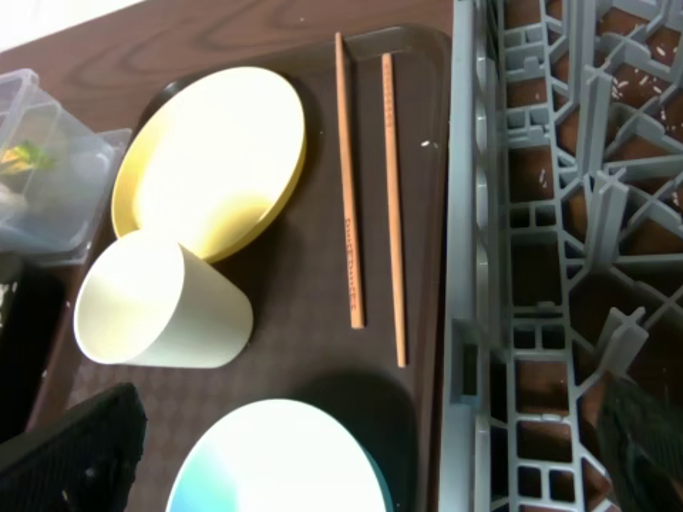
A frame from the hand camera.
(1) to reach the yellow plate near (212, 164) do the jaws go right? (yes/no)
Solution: No.
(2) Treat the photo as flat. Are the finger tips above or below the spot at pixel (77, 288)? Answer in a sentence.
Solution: The finger tips appear below the spot at pixel (77, 288) in the photo.
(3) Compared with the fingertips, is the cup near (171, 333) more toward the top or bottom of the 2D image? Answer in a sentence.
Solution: The cup near (171, 333) is nearer the top of the 2D image than the fingertips.
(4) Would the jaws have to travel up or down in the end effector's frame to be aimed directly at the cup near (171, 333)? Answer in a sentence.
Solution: For pointing at the cup near (171, 333), the required vertical shift in the gripper's frame is down.
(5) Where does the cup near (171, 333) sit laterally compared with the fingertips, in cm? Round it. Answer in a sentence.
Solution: Relative to the jaws, the side-to-side position of the cup near (171, 333) is 10 cm left.
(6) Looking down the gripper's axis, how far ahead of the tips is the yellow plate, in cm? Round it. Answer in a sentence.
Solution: Moving straight along its axis, the tool tip reaches the level of the yellow plate after 31 cm.
